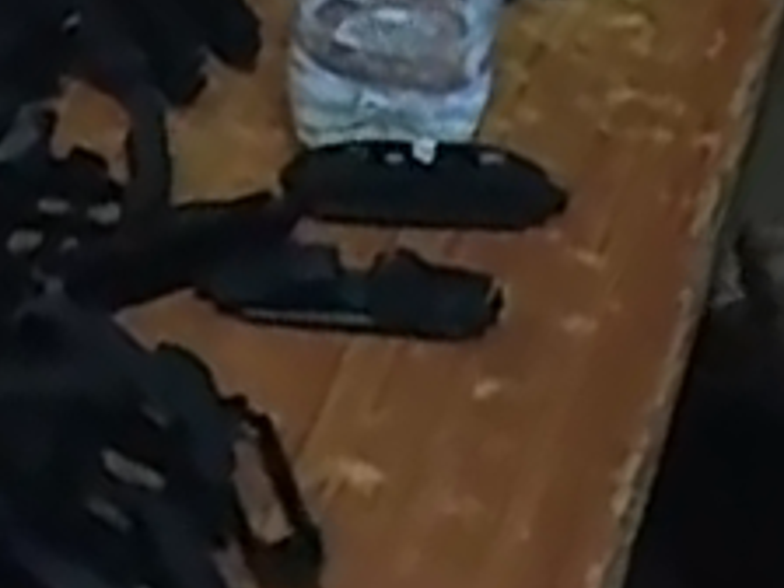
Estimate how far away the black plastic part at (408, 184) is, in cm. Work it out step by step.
Edges: (281, 184), (566, 190)
Real size ≈ 8.4 cm
Size in pixels = √((566 − 281)² + (190 − 184)²) = 285 px
Focal length ≈ 2040 px
Depth = focal length × real size / size in pixels = 2040 × 8.4 / 285 = 60.1 cm
